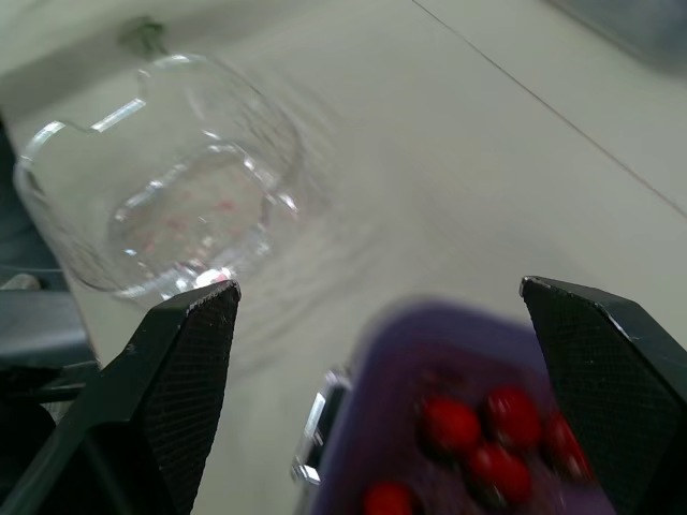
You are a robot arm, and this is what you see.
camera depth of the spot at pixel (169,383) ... 6.4 centimeters
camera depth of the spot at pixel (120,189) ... 34.5 centimeters
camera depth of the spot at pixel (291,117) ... 36.1 centimeters
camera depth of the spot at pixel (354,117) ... 35.7 centimeters
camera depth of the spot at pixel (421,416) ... 21.4 centimeters
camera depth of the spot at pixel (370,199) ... 31.9 centimeters
